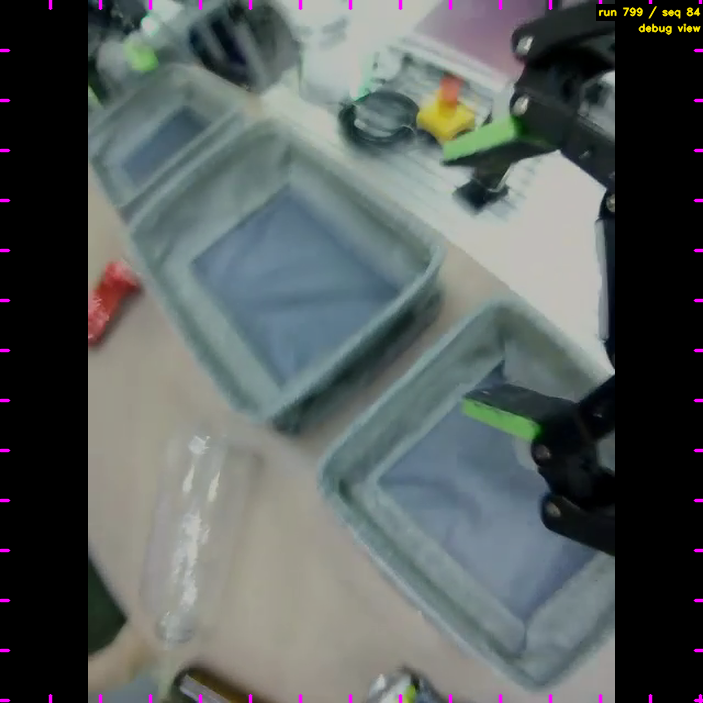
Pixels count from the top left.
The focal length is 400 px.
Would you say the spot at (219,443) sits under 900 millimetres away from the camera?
Yes
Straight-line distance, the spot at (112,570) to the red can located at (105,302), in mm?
347 millimetres
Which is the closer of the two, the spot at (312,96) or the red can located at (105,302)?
The red can located at (105,302)
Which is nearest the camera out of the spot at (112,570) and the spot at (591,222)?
The spot at (112,570)
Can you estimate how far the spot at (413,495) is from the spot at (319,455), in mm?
100 millimetres
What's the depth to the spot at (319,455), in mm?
381 millimetres
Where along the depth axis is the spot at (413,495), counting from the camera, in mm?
347 millimetres
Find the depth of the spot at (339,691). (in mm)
300 millimetres
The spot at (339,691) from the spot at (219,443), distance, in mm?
299 millimetres
